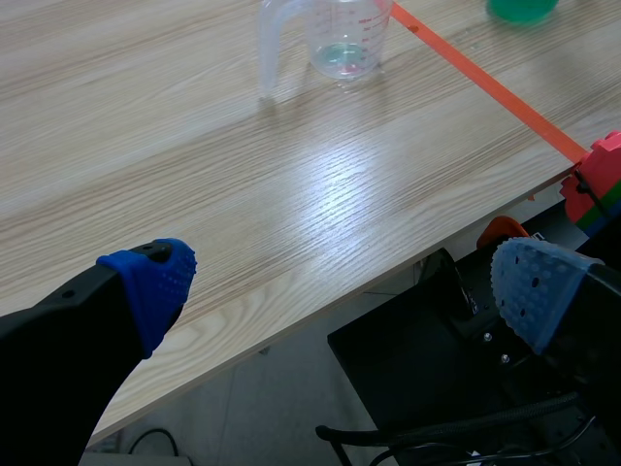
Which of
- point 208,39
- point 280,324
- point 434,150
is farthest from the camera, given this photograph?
point 208,39

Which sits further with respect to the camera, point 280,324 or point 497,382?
point 497,382

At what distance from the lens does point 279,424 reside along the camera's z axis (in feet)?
2.911

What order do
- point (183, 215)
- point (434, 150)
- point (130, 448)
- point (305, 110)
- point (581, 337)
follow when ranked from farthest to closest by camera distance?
point (130, 448)
point (305, 110)
point (434, 150)
point (183, 215)
point (581, 337)

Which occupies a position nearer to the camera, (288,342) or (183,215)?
(183,215)

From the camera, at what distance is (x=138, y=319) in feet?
0.299

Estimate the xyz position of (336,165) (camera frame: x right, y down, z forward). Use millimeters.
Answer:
(19, -65, 328)

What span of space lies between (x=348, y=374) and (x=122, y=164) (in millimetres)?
352

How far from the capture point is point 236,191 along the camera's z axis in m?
0.318

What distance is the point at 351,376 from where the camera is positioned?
1.580 feet

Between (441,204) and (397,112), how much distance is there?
0.355 feet

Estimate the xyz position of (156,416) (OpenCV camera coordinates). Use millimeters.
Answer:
(-378, 423, 909)

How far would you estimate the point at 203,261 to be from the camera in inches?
11.31

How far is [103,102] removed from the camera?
38.1 cm

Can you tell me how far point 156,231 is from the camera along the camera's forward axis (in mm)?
302

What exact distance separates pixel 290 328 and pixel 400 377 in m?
0.260

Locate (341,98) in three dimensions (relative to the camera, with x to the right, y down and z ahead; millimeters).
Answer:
(26, -138, 369)

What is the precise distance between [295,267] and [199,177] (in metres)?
0.122

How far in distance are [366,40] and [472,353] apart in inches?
14.55

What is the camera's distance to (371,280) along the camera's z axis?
275 mm

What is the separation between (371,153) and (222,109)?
0.498ft

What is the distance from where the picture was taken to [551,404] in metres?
0.391

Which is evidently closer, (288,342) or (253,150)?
(253,150)
